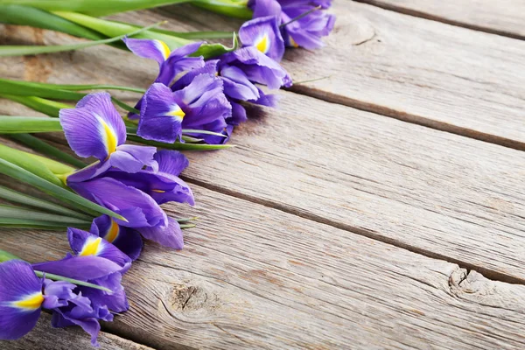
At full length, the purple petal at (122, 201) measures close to 7 cm.
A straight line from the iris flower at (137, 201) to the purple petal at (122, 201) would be 1 cm long.
